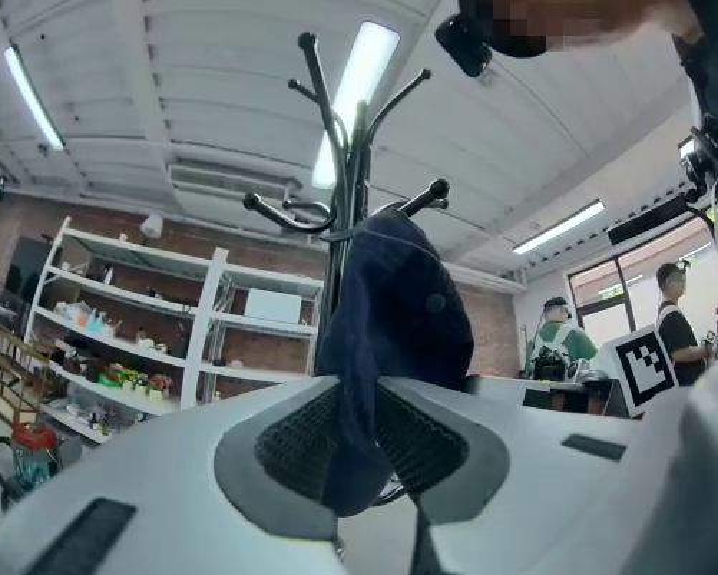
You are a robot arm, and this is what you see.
shallower of the spot at pixel (391, 179) and the spot at pixel (380, 202) ... the spot at pixel (391, 179)
distance camera to the spot at pixel (281, 260) ... 255 centimetres
the spot at pixel (553, 268) depth value ... 316 centimetres
